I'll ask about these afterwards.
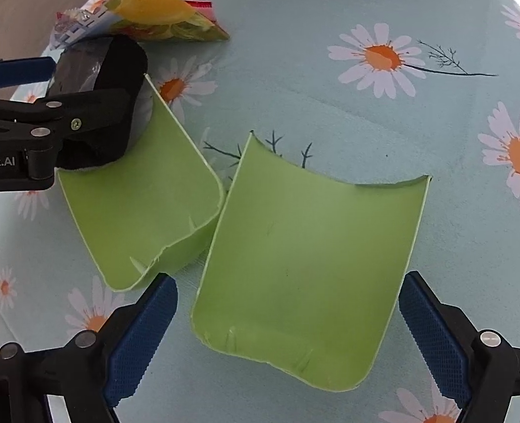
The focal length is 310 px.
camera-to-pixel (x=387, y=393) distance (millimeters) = 112
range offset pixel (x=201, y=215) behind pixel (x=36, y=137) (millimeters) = 40
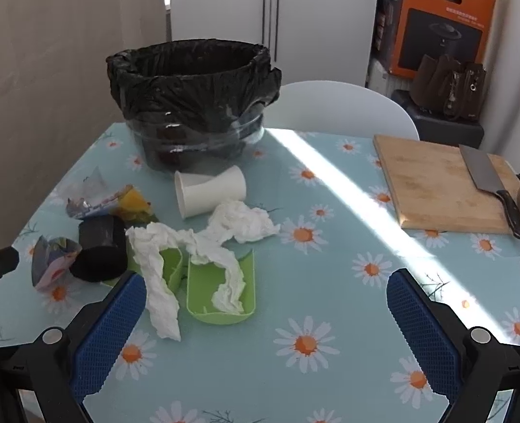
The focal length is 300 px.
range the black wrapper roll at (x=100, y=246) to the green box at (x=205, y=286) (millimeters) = 132
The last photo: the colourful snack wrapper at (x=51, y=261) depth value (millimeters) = 273
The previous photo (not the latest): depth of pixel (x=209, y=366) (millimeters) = 132
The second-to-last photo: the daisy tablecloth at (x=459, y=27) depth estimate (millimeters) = 151
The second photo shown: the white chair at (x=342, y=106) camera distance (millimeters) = 647
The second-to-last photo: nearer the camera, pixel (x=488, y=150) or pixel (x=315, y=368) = pixel (x=315, y=368)
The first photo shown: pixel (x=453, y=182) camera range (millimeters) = 129
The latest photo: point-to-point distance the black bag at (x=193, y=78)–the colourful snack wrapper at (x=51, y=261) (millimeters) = 272
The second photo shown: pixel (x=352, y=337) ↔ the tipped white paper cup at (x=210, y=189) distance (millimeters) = 248
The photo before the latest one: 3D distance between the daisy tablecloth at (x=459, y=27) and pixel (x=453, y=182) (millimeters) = 123
